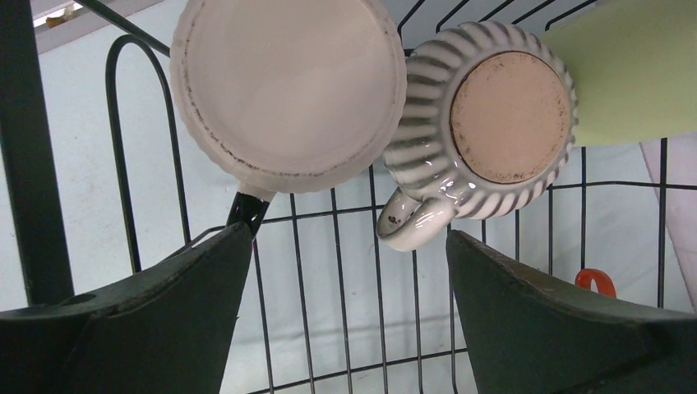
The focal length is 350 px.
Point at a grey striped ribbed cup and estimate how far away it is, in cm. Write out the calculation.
Position in the image: (475, 155)
Edges: (461, 216), (509, 25)
Size in the image = sqrt((509 - 461)^2 + (216 - 25)^2) = 197 px
Actual size: about 9.1 cm
Depth = focal length * actual size / size in the image = 350 * 9.1 / 197 = 16.2 cm
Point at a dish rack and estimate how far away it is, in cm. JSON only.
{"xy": [42, 241], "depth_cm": 9.1}
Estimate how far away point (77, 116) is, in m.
0.220
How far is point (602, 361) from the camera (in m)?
0.058
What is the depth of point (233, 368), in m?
0.255
